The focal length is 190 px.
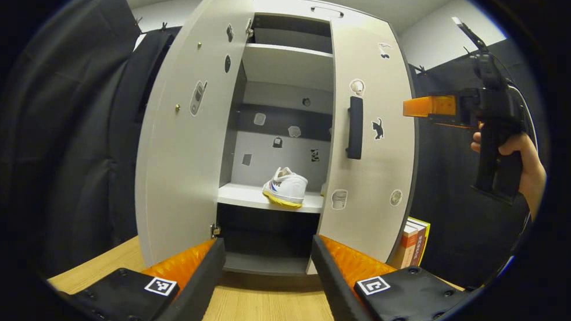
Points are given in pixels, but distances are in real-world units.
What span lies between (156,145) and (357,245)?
484 millimetres

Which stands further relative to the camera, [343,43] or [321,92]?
[321,92]

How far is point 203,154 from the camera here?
10.88 inches

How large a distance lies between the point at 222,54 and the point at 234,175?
49.7 cm

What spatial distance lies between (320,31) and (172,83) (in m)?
0.59

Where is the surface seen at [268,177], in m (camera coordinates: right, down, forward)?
(-0.063, 0.070, 0.684)

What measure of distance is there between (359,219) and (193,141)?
0.40 meters

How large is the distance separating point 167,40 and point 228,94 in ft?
3.26

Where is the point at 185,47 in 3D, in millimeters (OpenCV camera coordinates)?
(-104, -139, 143)

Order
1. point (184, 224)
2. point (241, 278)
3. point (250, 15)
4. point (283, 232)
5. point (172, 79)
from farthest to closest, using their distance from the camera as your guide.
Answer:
point (283, 232)
point (241, 278)
point (250, 15)
point (184, 224)
point (172, 79)

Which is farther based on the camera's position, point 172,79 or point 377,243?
point 377,243

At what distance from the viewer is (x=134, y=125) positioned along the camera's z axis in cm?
68.4

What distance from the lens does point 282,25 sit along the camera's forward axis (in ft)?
1.58

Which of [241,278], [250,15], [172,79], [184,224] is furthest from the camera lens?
[241,278]

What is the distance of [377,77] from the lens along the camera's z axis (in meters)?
0.41

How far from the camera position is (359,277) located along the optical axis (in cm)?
8.1

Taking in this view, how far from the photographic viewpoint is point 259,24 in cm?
47.8

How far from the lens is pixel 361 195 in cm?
40.4

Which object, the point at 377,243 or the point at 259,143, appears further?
the point at 259,143

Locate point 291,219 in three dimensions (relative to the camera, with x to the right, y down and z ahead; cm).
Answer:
(2.6, 27.1, 71.9)

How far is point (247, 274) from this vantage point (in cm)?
54.6

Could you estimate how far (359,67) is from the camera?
412mm

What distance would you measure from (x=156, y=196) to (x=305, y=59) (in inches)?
21.44
